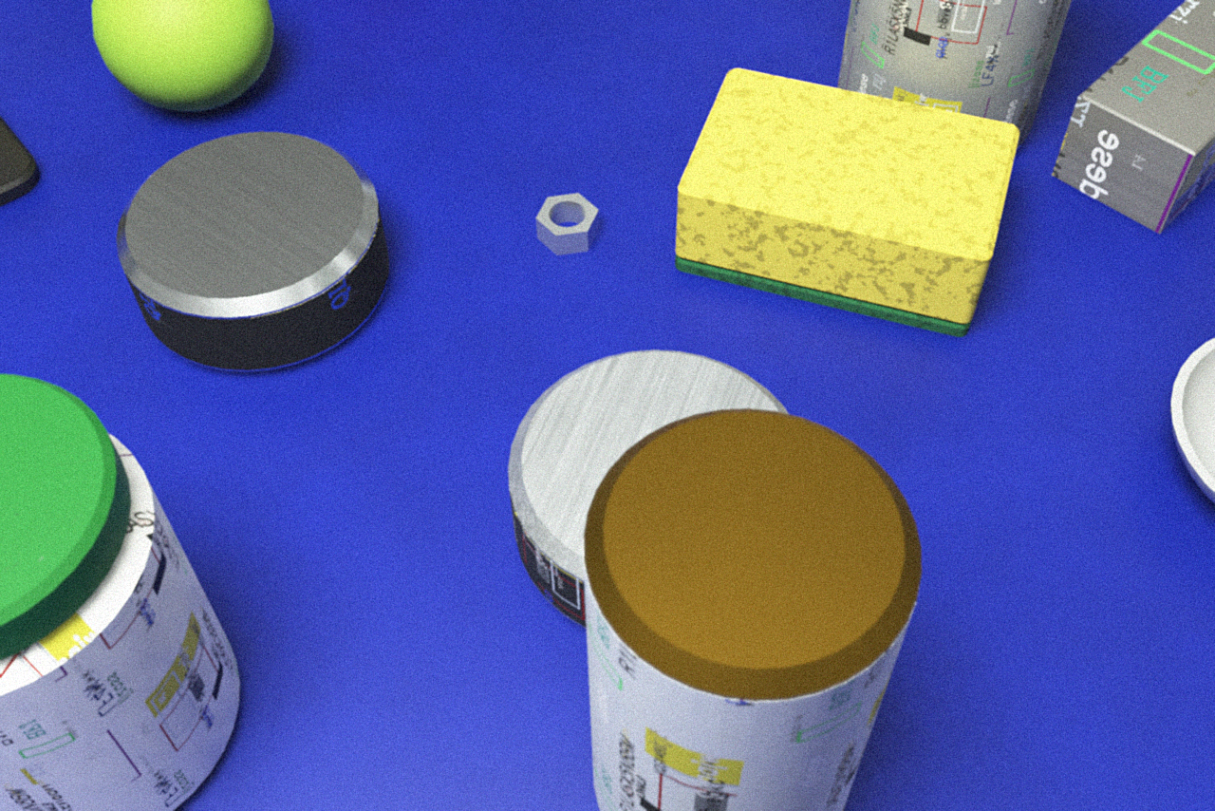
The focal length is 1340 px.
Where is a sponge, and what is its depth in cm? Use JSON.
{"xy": [845, 200], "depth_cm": 43.1}
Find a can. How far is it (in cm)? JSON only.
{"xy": [742, 613], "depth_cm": 24.8}
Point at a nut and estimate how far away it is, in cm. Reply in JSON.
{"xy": [567, 213], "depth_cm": 47.9}
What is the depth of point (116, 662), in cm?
29.3
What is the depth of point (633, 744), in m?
0.281
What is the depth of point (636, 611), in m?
0.249
